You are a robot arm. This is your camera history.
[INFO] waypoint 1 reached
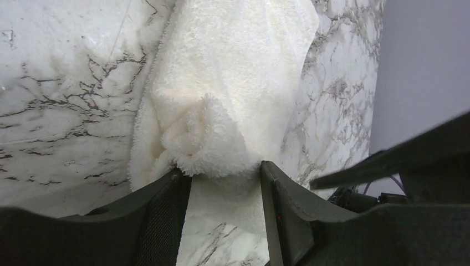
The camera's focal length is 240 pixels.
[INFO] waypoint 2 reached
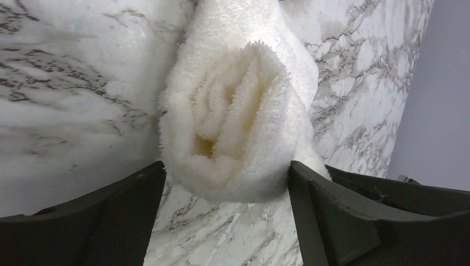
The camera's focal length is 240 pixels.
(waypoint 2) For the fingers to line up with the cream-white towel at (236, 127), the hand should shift 7 mm right.
